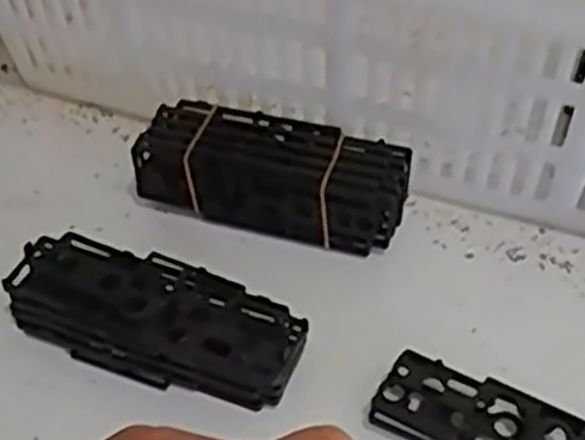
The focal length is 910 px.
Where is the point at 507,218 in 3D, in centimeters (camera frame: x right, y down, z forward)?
(11.0, -0.1, 47.1)

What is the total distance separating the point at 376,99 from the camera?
445 millimetres

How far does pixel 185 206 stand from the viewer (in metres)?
0.459

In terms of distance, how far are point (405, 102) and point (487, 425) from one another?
0.515 feet

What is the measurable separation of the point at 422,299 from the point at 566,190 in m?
0.088

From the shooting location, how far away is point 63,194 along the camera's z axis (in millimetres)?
480

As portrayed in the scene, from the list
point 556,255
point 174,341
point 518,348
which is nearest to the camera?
point 174,341

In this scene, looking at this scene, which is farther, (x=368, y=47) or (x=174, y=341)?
(x=368, y=47)

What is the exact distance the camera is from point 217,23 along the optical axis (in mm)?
443

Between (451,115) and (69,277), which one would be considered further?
(451,115)

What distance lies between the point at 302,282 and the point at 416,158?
87mm

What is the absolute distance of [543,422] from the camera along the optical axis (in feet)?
1.205

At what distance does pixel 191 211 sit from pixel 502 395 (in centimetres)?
17.8

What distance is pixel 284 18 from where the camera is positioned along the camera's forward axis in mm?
427

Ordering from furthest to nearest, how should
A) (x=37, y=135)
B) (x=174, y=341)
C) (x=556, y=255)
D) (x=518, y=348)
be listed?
(x=37, y=135), (x=556, y=255), (x=518, y=348), (x=174, y=341)

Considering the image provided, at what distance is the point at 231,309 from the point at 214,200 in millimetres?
89

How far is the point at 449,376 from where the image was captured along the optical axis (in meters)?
0.381

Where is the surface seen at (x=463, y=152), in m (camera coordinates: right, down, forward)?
(0.084, -0.033, 0.450)

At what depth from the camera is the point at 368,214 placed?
0.433 metres

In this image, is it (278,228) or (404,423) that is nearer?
(404,423)

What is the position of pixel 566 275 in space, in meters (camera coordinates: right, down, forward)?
(0.133, 0.027, 0.446)

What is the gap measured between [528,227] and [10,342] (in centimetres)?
26.1

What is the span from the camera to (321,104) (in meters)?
0.458
